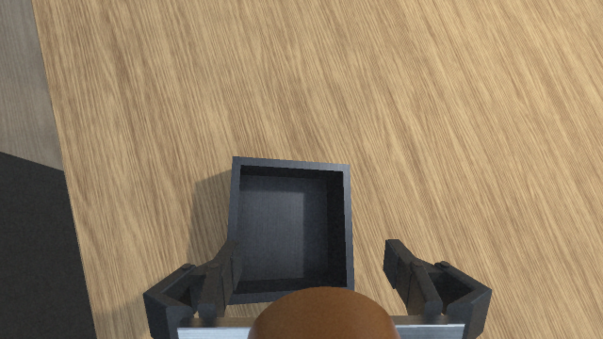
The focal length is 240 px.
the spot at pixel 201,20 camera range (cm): 26.5
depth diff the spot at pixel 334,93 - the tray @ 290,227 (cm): 4.9
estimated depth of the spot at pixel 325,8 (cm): 31.3
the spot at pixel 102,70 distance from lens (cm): 22.8
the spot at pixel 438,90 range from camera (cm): 33.3
